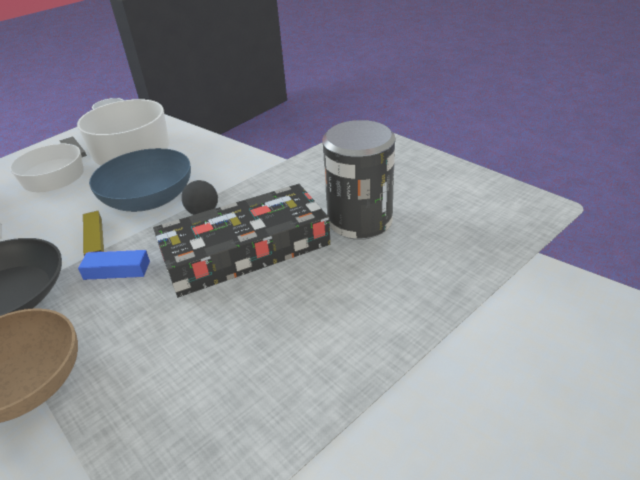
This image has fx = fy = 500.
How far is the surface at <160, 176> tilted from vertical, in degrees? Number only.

90

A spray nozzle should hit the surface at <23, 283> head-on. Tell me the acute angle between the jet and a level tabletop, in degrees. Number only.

90

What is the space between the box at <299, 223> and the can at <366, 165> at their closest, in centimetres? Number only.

1

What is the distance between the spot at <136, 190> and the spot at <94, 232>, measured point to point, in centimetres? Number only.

11

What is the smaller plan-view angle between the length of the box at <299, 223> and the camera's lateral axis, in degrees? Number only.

25

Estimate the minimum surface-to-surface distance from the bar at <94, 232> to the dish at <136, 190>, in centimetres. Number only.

1

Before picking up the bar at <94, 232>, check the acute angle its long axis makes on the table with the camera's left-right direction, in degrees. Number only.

69

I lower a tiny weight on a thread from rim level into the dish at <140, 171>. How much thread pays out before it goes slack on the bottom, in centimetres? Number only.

3

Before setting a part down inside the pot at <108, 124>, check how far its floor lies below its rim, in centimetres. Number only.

4

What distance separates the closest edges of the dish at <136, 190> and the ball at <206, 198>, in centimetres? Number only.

2

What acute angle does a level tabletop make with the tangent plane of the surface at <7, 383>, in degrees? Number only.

0

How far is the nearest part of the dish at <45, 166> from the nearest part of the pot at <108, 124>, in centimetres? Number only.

1

